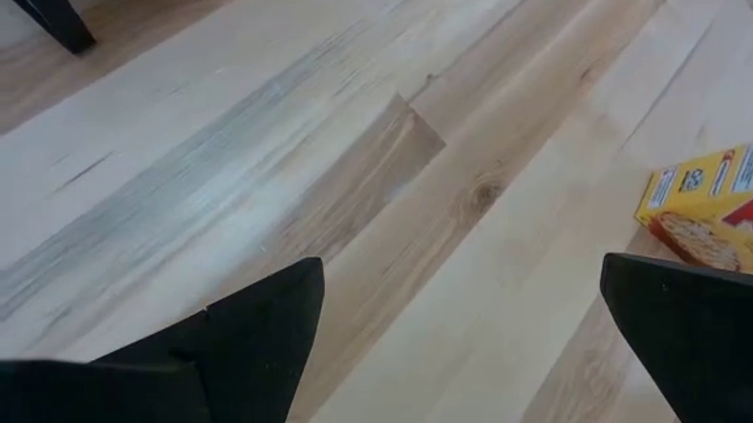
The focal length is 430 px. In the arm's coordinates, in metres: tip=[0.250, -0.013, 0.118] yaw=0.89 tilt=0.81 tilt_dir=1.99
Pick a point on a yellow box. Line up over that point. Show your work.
Yellow box: pixel (752, 211)
Going straight down, the gripper lands at: (336, 315)
Error right in the image ≈ 0.192 m
Error up in the image ≈ 0.052 m
Image right, in the arm's axes = (cos(yaw), sin(yaw)) = (cos(0.89), sin(0.89)) = (0.629, 0.777)
Image up, in the arm's axes = (-sin(yaw), cos(yaw)) = (-0.777, 0.629)
Move = error right × image right + error up × image up = 0.192 × (0.629, 0.777) + 0.052 × (-0.777, 0.629) = (0.080, 0.182) m
Target = tip + move = (0.250, -0.013) + (0.080, 0.182) = (0.330, 0.169) m
Distance to move = √(0.080² + 0.182²) = 0.199 m
Lined up to begin with (within 0.02 m)? 0.199 ≥ 0.02, so no
